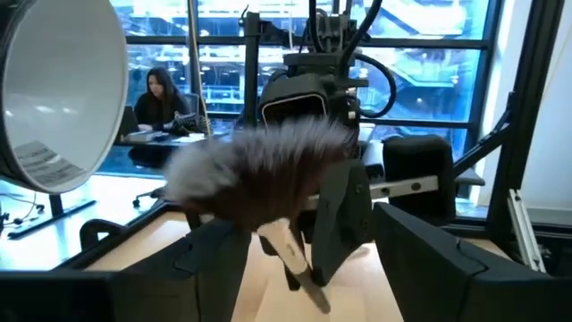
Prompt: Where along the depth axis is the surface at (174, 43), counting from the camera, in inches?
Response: Roughly 127.2in

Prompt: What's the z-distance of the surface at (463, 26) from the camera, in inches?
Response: Roughly 117.8in

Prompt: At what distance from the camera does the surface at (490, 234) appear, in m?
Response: Roughly 0.588m

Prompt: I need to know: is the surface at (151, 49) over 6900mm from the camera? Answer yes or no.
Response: No

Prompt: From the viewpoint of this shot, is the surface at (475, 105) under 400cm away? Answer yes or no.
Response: Yes

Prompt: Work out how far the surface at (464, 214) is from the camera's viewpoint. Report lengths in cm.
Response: Roughly 66.4cm

